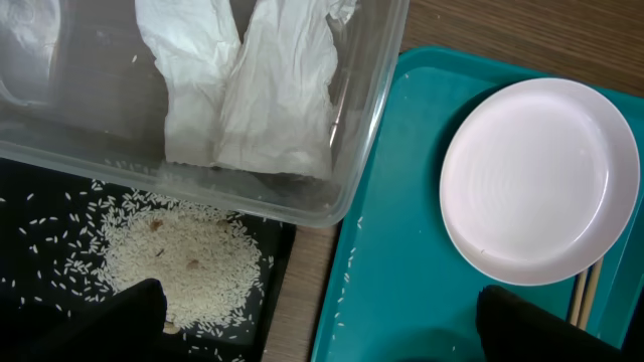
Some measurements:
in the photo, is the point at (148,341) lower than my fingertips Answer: yes
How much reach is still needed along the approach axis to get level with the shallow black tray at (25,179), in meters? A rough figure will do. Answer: about 0.18 meters
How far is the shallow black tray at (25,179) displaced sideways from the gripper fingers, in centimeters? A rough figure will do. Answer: left 25 centimeters
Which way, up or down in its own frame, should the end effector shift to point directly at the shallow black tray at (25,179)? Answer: down
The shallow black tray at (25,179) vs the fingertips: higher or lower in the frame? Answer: higher
